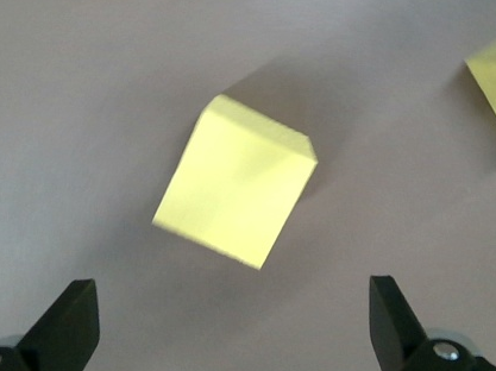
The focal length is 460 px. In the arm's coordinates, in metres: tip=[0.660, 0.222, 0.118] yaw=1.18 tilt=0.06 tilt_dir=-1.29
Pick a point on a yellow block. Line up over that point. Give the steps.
Yellow block: at (244, 170)
Spot straight below the gripper: (247, 220)
Error right in the picture ≈ -0.001 m
Error up in the picture ≈ 0.026 m
Picture right, in the arm's axes = (cos(yaw), sin(yaw)) = (cos(1.18), sin(1.18)) = (0.381, 0.925)
Picture up, in the arm's axes = (-sin(yaw), cos(yaw)) = (-0.925, 0.381)
Move = error right * picture right + error up * picture up = -0.001 * (0.381, 0.925) + 0.026 * (-0.925, 0.381) = (-0.024, 0.009) m
Target = tip + move = (0.660, 0.222) + (-0.024, 0.009) = (0.636, 0.231) m
Length of the move = sqrt((-0.024)^2 + 0.009^2) = 0.026 m
Lined up before moving (within 0.02 m)? 0.026 >= 0.02, so no
